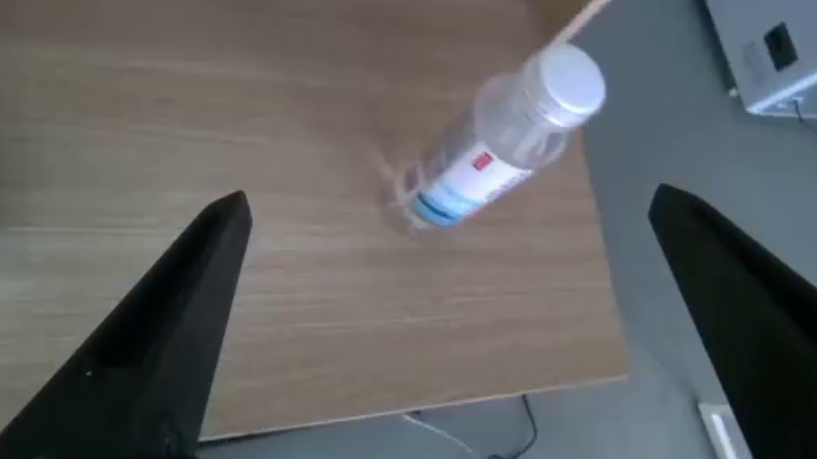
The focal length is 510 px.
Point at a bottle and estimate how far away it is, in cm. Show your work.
Position in the image: (505, 138)
Edge pixels: (473, 103), (524, 179)
Size in pixels = √((524 - 473)² + (179 - 103)²) = 92 px
Actual size ≈ 5.1 cm
Distance from the camera = focal length × actual size / size in pixels = 510 × 5.1 / 92 = 28.3 cm
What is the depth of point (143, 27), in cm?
38.1
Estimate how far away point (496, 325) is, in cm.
42.4
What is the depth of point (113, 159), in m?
0.344
